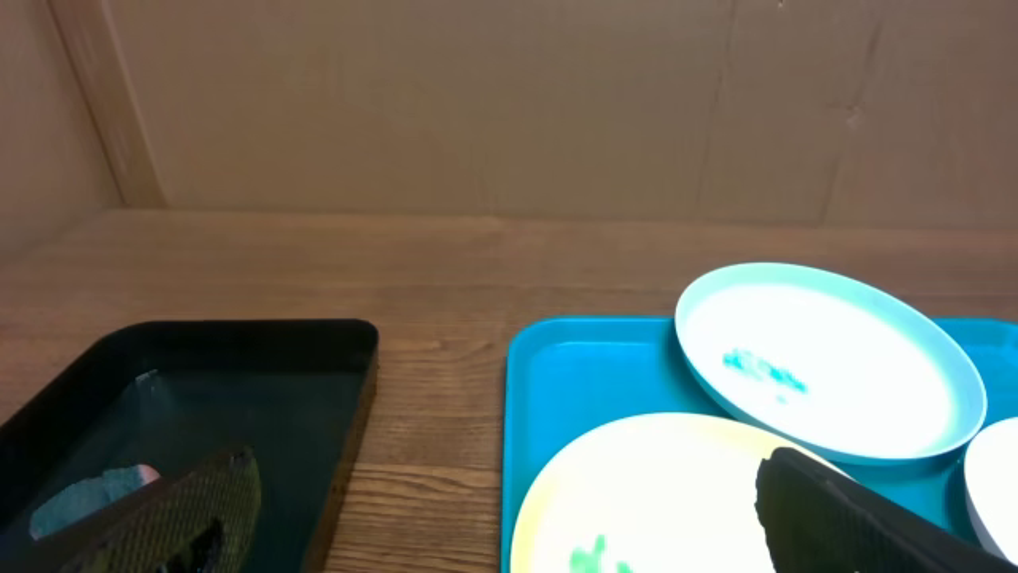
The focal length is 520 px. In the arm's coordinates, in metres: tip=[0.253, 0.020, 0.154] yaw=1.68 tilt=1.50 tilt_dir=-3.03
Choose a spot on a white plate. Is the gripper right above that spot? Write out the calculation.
White plate: at (824, 363)
Where the gripper would land: below the image
Error right in the image ≈ 0.220 m
Error up in the image ≈ 0.218 m
Image right, in the arm's axes = (cos(yaw), sin(yaw)) = (cos(1.68), sin(1.68)) = (-0.109, 0.994)
Image up, in the arm's axes = (-sin(yaw), cos(yaw)) = (-0.994, -0.109)
Move = error right * image right + error up * image up = 0.220 * (-0.109, 0.994) + 0.218 * (-0.994, -0.109) = (-0.241, 0.195) m
Goal = tip + move = (0.253, 0.020) + (-0.241, 0.195) = (0.012, 0.215) m
Distance to move = sqrt((-0.241)^2 + 0.195^2) = 0.310 m
Lined up (within 0.02 m)? 0.310 >= 0.02, so no
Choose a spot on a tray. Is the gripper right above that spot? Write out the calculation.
Tray: at (595, 368)
Where the gripper would land: below the image
Error right in the image ≈ 0.062 m
Error up in the image ≈ 0.225 m
Image right, in the arm's axes = (cos(yaw), sin(yaw)) = (cos(1.68), sin(1.68)) = (-0.109, 0.994)
Image up, in the arm's axes = (-sin(yaw), cos(yaw)) = (-0.994, -0.109)
Move = error right * image right + error up * image up = 0.062 * (-0.109, 0.994) + 0.225 * (-0.994, -0.109) = (-0.230, 0.037) m
Goal = tip + move = (0.253, 0.020) + (-0.230, 0.037) = (0.023, 0.057) m
Distance to move = sqrt((-0.230)^2 + 0.037^2) = 0.233 m
Lined up (within 0.02 m)? 0.233 >= 0.02, so no
